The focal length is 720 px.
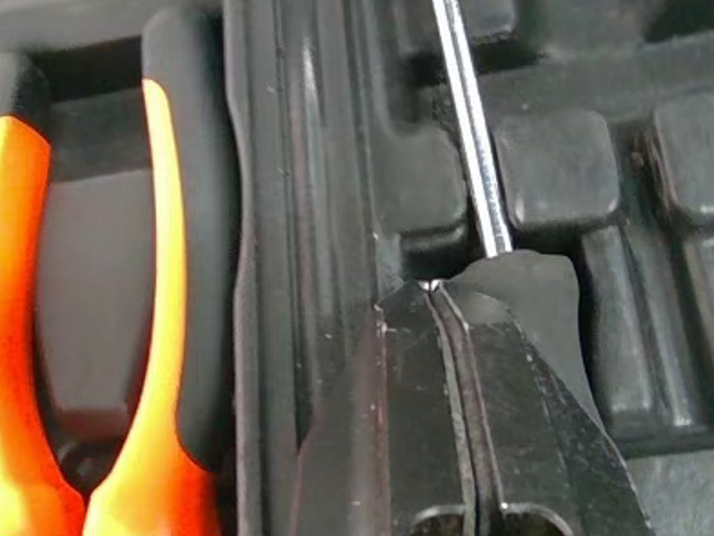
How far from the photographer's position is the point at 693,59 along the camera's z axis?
123 millimetres

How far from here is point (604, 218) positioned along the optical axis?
10.1 cm

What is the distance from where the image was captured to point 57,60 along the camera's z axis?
0.448 ft

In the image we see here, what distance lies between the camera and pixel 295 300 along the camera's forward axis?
103 mm

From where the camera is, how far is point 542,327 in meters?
0.099

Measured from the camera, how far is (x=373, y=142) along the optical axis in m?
0.113

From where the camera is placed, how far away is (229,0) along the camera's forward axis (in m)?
0.120

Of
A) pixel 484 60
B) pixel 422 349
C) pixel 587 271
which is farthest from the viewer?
pixel 484 60

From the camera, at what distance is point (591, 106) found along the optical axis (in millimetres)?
124

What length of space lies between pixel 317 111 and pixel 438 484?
0.067 m

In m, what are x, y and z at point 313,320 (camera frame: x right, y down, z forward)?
(-0.006, 0.007, 0.101)

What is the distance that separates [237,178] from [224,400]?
3.5 centimetres

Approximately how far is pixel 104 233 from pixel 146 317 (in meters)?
0.018

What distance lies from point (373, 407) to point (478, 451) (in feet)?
0.041

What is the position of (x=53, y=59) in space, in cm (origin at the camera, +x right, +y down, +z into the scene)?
(-5.7, -3.9, 13.6)

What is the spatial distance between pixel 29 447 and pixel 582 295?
8.6 cm

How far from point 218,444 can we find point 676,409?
0.208ft

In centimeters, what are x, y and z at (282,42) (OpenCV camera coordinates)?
(-1.2, -3.7, 11.7)

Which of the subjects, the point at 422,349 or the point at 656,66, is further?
the point at 656,66

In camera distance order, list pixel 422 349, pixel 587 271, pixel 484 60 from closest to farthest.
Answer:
pixel 422 349 < pixel 587 271 < pixel 484 60

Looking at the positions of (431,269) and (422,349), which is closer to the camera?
(422,349)

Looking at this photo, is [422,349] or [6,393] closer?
[422,349]

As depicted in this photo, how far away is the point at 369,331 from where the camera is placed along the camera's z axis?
9.0 cm
